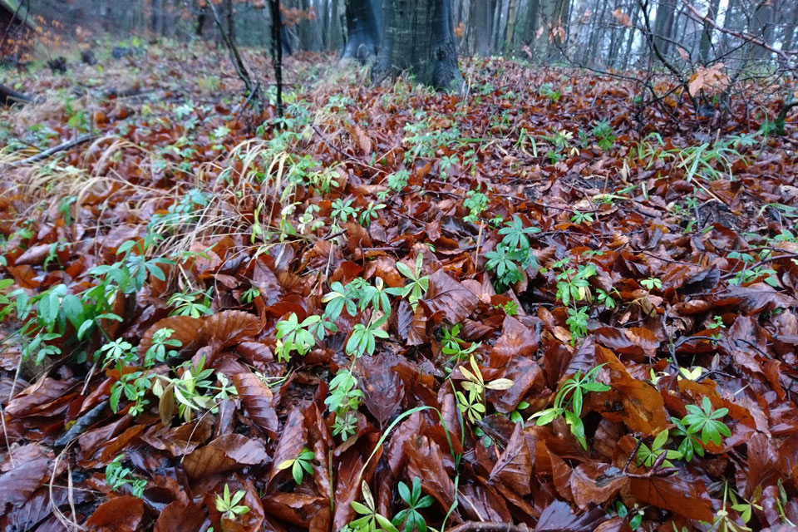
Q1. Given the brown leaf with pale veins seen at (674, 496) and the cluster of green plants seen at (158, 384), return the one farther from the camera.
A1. cluster of green plants

